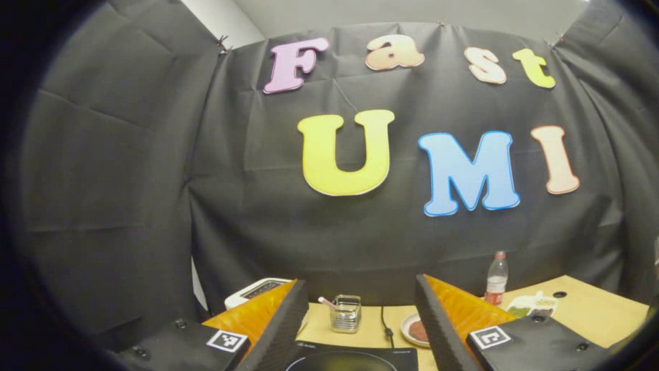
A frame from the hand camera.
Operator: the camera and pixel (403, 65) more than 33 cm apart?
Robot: yes
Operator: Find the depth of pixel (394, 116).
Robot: around 76 cm
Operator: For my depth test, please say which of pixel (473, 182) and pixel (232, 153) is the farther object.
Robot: pixel (232, 153)
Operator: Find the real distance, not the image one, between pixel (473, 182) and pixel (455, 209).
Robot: around 13 cm
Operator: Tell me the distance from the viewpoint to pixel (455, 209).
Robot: around 68 cm
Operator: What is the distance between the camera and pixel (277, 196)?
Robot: around 81 cm
